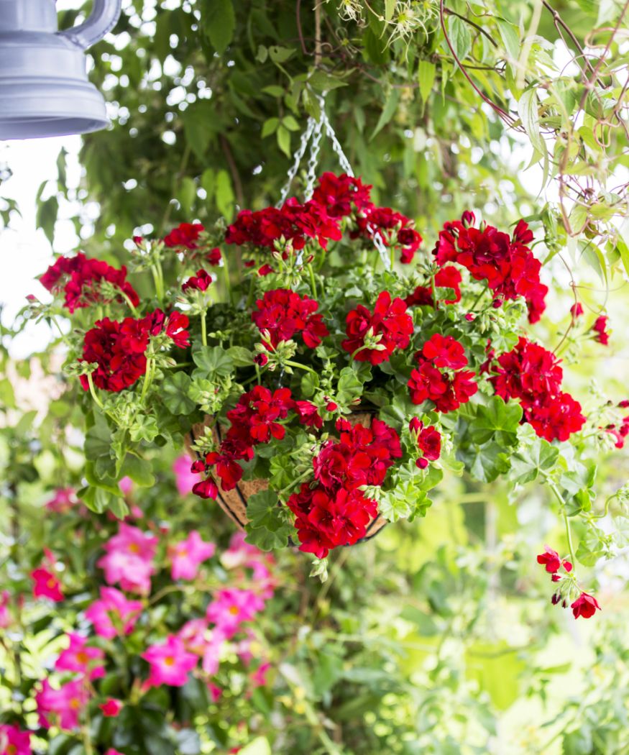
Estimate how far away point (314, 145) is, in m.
0.874
